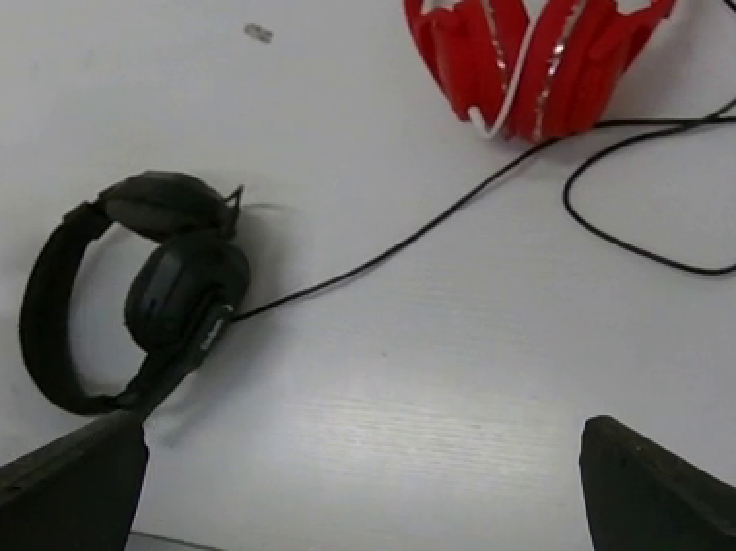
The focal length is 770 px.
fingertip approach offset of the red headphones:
285 millimetres
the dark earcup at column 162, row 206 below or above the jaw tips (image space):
above
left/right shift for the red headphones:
right 90 millimetres
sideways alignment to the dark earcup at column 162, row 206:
left 142 millimetres
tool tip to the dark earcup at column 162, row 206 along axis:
295 millimetres
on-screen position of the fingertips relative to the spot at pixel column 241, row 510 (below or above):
above
